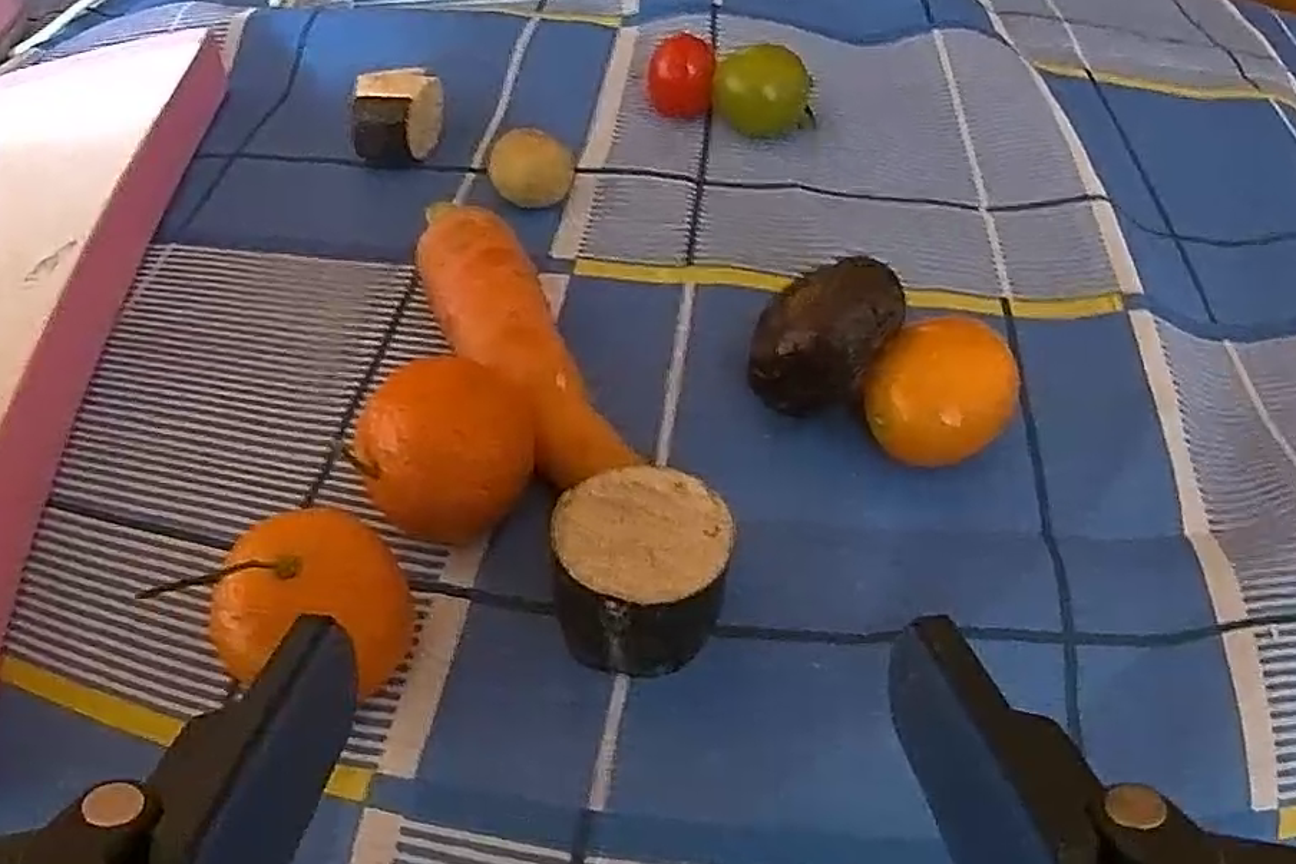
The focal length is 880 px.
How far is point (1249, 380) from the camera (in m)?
0.21
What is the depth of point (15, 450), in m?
0.18
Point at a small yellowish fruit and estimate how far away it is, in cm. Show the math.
Position in the image: (529, 166)
Opposite edges: (488, 158), (574, 180)
Size in pixels = sqrt((574 - 488)^2 + (180 - 158)^2) = 89 px
Actual size: about 2.8 cm
Distance = focal length * actual size / size in pixels = 880 * 2.8 / 89 = 27.7 cm
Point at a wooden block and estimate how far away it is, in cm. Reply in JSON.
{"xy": [397, 116], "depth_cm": 27.6}
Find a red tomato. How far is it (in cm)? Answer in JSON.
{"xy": [680, 73], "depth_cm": 29.2}
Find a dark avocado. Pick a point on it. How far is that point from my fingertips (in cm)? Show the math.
Where the fingertips would meet: pixel (625, 626), depth: about 12.9 cm
Dark avocado: pixel (827, 338), depth: about 19.4 cm
Ahead = object depth - fingertip depth = 19.4 - 12.9 = 6.5 cm
Right of the fingertips: about 4.6 cm
Down from the fingertips: about -4.7 cm
Total distance = sqrt(ahead^2 + right^2 + down^2) = sqrt(6.5^2 + 4.6^2 + (-4.7)^2) = 9.2 cm
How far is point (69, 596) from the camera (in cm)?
17.9
